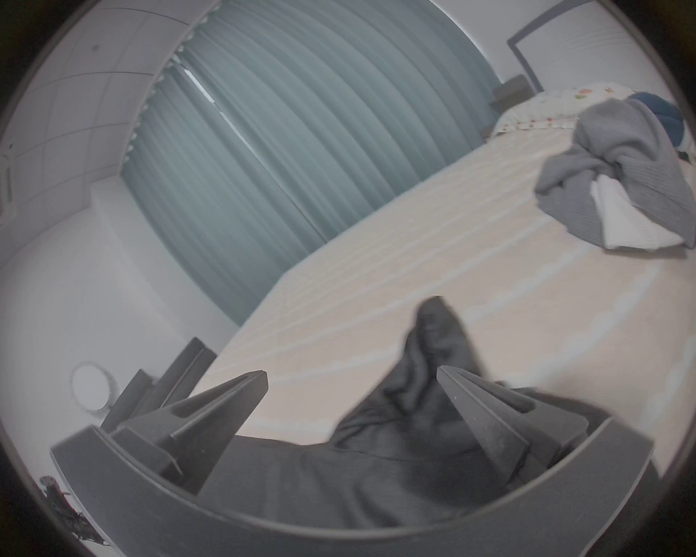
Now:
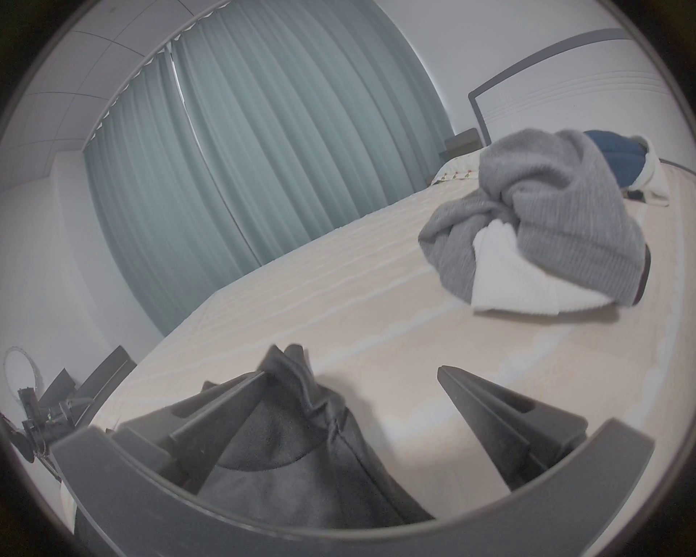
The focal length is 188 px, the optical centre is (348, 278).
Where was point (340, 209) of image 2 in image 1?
[397, 173]
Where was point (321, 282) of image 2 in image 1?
[430, 242]
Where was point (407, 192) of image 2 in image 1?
[465, 147]
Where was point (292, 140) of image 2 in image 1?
[336, 113]
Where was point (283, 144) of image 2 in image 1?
[328, 119]
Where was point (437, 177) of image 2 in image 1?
[497, 129]
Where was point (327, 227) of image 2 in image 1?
[387, 193]
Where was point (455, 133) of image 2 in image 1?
[501, 81]
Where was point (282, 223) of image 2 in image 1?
[341, 198]
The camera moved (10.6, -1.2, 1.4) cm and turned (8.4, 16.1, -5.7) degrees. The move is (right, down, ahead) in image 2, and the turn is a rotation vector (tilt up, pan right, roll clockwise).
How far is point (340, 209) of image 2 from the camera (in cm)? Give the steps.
Match in image 1: (397, 173)
Lens distortion: too large to triangulate
Estimated depth ≈ 120.7 cm
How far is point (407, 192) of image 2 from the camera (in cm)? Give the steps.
Match in image 1: (465, 147)
Lens distortion: too large to triangulate
Estimated depth ≈ 121.7 cm
